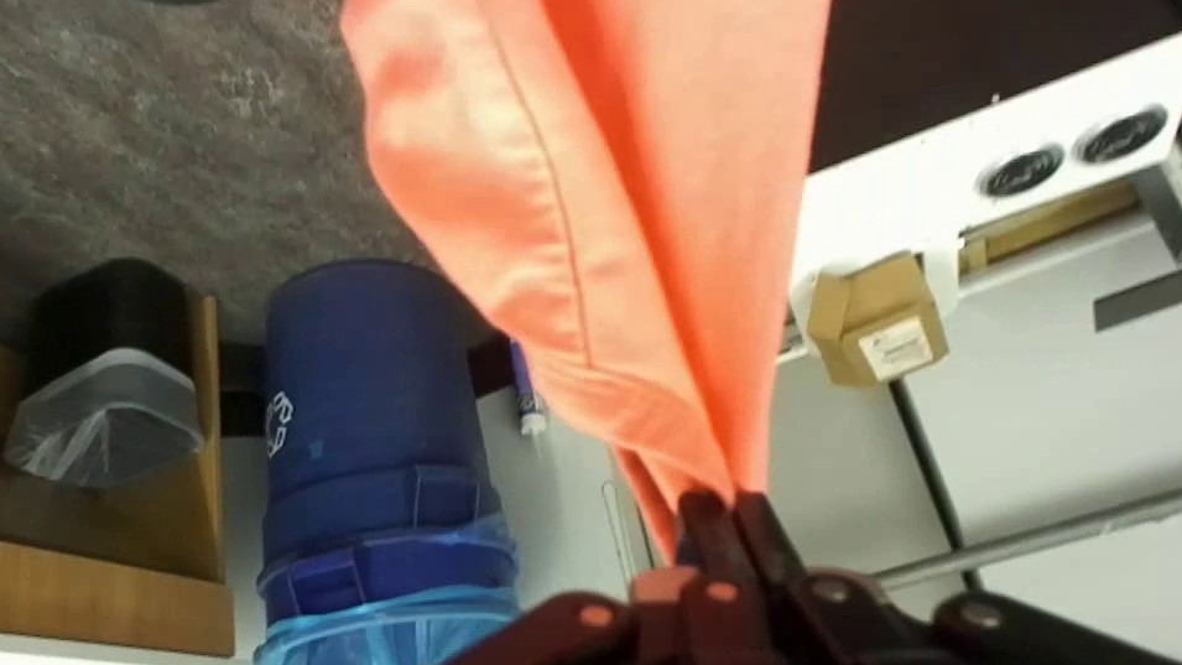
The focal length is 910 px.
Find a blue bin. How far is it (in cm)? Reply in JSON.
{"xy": [388, 576], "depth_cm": 184.7}
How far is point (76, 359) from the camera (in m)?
1.909
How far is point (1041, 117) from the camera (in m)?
1.335
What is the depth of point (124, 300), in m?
1.948
